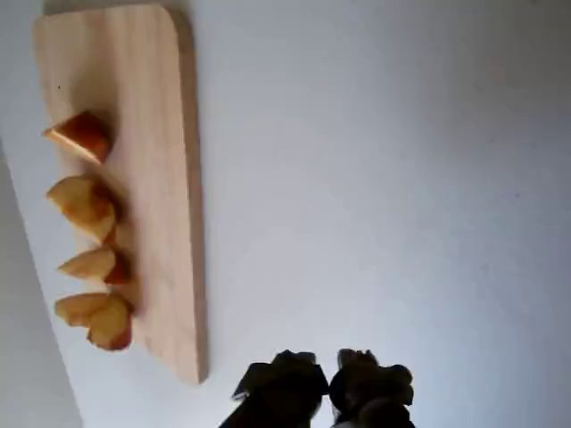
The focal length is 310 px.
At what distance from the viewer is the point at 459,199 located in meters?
0.104

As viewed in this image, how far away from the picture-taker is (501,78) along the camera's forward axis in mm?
87

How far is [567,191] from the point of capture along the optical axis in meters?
0.087

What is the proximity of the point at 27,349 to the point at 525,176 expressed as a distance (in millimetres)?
536

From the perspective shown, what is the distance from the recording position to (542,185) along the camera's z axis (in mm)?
90

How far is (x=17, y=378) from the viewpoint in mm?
414

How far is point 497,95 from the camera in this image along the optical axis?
8.9cm

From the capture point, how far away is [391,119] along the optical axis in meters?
0.107

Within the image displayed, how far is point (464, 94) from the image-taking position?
0.094m

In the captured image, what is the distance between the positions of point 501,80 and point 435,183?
0.033 meters

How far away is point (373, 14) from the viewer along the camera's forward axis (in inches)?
3.92

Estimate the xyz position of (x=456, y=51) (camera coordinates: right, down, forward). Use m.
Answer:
(0.058, -0.054, 0.091)

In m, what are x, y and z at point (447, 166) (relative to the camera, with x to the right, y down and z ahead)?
(0.062, -0.022, 0.103)

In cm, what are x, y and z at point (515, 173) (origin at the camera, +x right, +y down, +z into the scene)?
(7.7, -1.8, 9.3)
